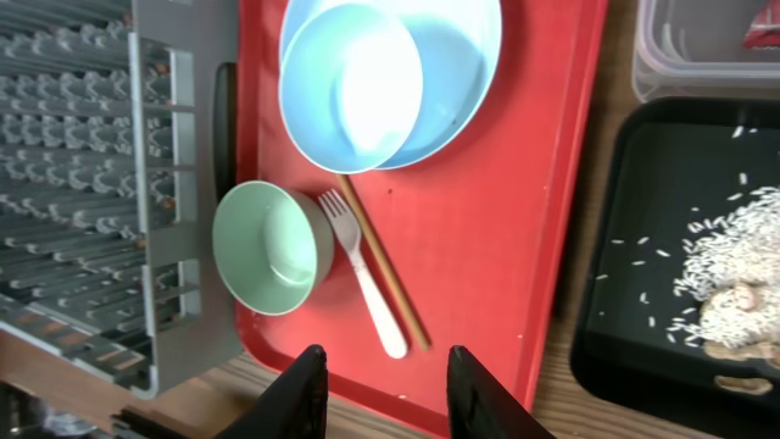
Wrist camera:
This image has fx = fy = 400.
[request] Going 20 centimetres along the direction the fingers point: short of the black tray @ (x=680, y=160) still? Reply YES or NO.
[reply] NO
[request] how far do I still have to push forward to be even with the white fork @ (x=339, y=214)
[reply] Around 25.1 centimetres forward.
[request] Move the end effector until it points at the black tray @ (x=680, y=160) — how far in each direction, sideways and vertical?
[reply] The move is 18.3 centimetres to the right and 0.3 centimetres up.
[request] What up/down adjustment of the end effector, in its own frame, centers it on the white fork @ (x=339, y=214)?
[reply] For the arm to point straight at the white fork @ (x=339, y=214), its up/down shift in the gripper frame is 7.2 centimetres down.
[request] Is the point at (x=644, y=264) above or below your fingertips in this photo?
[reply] In the photo, the point at (x=644, y=264) is above the fingertips.
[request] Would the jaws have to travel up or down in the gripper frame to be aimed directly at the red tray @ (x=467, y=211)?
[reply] For pointing at the red tray @ (x=467, y=211), the required vertical shift in the gripper's frame is down.
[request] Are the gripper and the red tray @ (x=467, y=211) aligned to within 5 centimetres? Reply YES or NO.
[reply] NO
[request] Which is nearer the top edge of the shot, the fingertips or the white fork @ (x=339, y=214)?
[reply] The white fork @ (x=339, y=214) is closer to the top edge than the fingertips.
